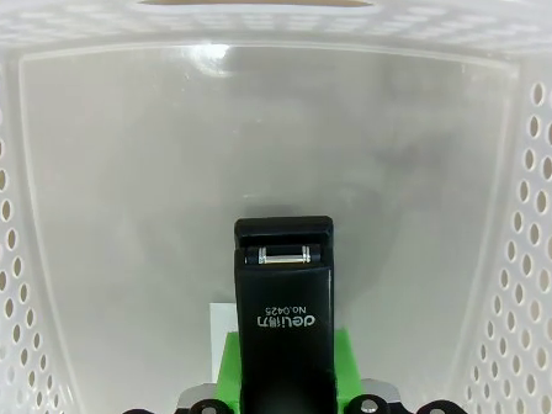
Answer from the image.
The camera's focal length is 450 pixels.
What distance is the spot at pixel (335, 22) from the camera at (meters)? Depth: 0.116 meters.
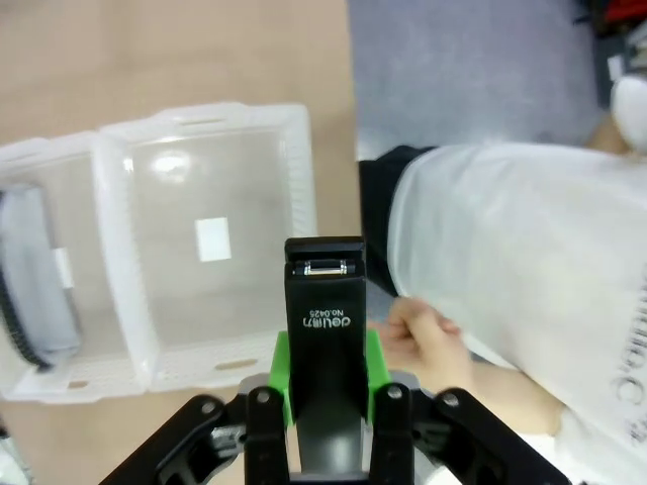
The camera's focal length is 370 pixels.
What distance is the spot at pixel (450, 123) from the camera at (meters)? Depth: 1.468 meters.
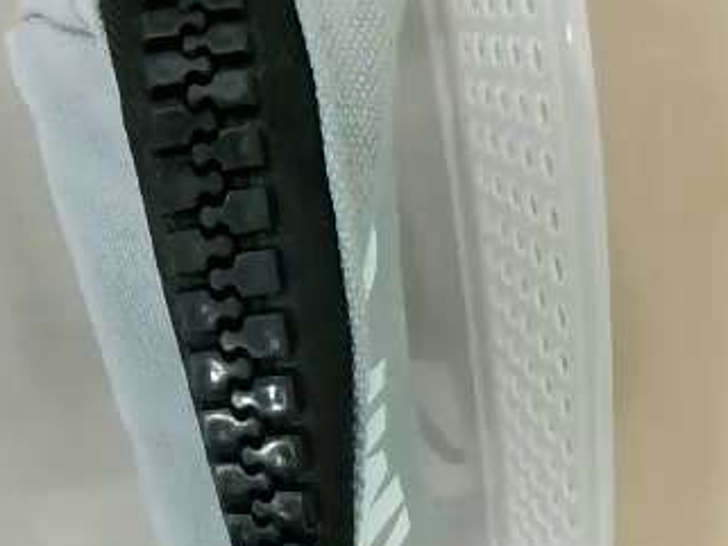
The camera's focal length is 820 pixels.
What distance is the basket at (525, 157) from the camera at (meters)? Depth: 0.192 meters.
